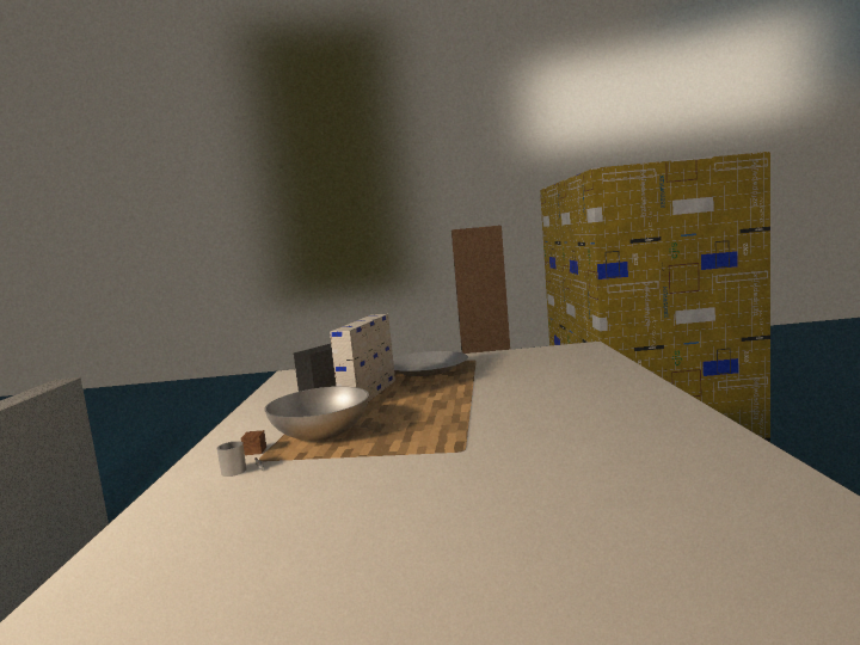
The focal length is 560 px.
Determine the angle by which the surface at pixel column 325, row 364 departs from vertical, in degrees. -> 0 degrees
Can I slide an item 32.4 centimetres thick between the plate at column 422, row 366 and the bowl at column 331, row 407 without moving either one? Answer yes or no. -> no
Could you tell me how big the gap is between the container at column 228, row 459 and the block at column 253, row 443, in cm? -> 4.2 centimetres
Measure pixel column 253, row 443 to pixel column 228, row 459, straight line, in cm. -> 7.8 centimetres
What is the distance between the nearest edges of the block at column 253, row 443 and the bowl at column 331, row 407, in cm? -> 1.4 centimetres
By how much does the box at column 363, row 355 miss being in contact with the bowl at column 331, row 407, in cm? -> 3.3 centimetres
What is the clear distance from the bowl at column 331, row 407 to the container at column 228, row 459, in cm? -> 6.6 centimetres
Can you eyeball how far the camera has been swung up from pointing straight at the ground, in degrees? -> 81 degrees
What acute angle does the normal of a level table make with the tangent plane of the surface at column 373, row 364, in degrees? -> 0 degrees
